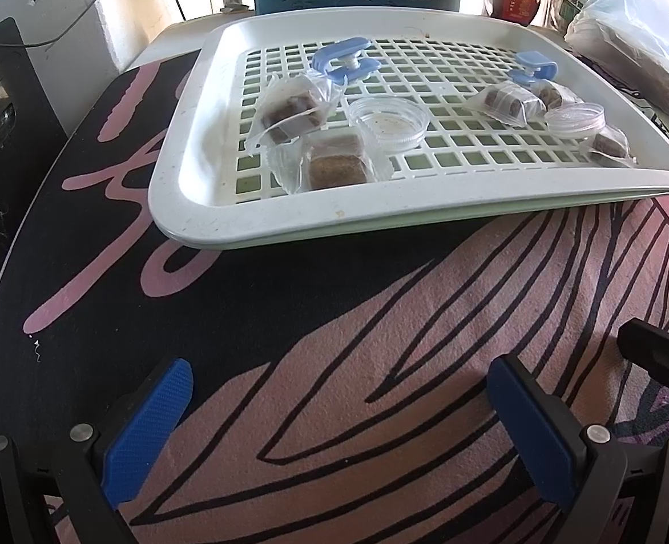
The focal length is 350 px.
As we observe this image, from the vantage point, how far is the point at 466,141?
0.554 ft

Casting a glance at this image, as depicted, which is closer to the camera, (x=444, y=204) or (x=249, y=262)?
(x=444, y=204)

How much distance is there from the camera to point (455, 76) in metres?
0.218

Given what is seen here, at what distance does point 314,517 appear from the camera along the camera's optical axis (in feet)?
0.289

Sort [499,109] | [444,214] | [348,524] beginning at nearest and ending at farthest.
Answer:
[348,524] < [444,214] < [499,109]

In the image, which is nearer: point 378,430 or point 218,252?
point 378,430

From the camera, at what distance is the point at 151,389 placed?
8.6 centimetres

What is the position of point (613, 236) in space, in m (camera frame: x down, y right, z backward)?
(-0.018, 0.153, -0.147)

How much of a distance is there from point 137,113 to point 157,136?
52mm

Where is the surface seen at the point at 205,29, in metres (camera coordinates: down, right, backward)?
(-0.295, -0.160, -0.335)

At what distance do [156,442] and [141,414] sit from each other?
0.012 m

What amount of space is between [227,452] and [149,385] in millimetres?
34

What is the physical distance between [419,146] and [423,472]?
0.477 ft

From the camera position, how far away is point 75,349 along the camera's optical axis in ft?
0.381

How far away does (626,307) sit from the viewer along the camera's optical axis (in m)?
0.123

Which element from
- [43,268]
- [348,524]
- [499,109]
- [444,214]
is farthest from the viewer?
[499,109]

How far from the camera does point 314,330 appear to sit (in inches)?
4.90

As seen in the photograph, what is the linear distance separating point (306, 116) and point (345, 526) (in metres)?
0.149

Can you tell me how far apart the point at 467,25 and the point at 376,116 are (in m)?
0.206

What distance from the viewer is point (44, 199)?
0.547ft

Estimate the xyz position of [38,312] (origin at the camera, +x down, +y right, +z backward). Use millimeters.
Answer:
(22, -143, -124)

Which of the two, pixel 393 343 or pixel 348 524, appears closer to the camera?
pixel 348 524

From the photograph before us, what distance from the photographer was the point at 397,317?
0.415ft
